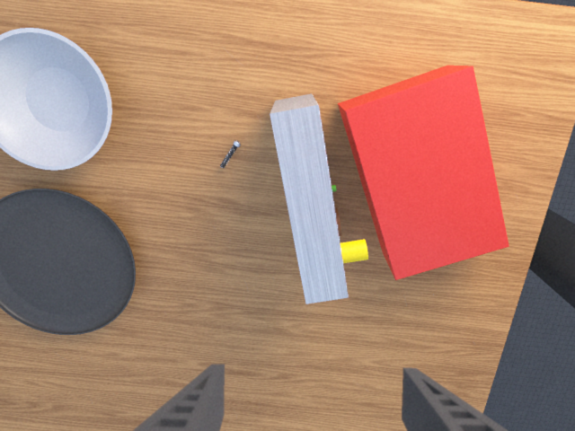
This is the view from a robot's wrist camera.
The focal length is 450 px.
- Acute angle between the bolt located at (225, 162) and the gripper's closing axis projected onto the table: 57°
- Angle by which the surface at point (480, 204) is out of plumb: 90°
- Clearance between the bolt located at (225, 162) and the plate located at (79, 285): 137 millimetres
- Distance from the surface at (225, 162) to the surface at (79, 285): 240 millimetres
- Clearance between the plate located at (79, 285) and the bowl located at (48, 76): 33 millimetres
